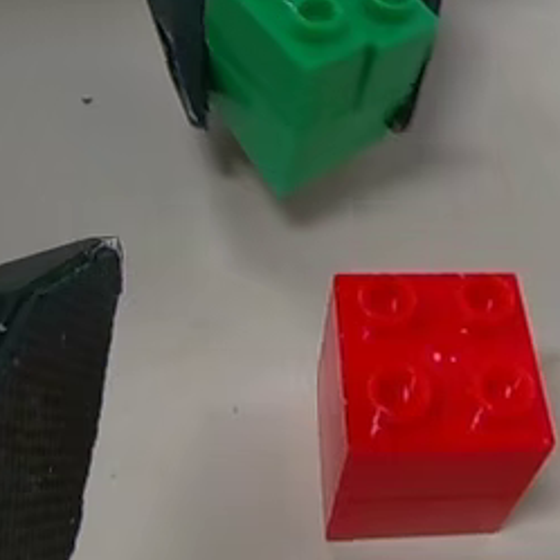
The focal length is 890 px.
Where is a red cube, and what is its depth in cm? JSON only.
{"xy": [435, 403], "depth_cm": 13.4}
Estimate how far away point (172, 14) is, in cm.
18.2
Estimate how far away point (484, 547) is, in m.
0.154
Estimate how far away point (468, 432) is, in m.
0.132
